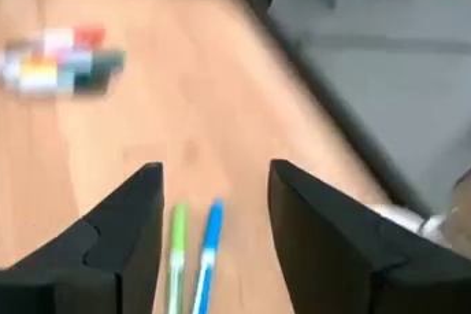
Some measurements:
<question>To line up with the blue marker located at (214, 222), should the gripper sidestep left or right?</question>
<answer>right</answer>
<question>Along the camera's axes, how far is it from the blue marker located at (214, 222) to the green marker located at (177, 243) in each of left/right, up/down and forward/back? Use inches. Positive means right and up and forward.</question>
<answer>[-1.2, -0.4, -0.8]</answer>
